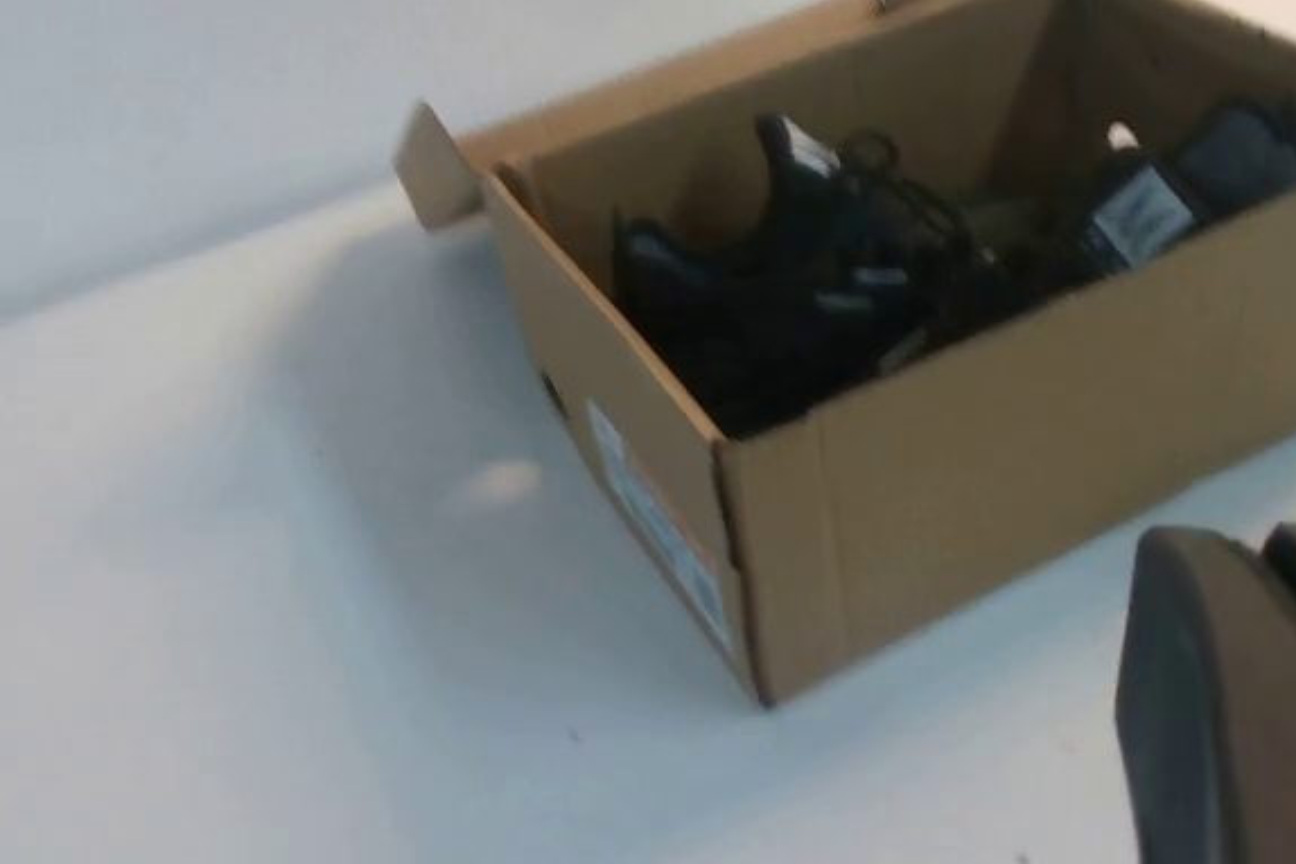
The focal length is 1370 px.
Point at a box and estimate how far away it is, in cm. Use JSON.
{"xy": [1084, 393], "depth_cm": 48.7}
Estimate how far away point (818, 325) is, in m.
0.57
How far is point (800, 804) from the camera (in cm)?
46.6
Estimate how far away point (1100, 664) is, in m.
0.49
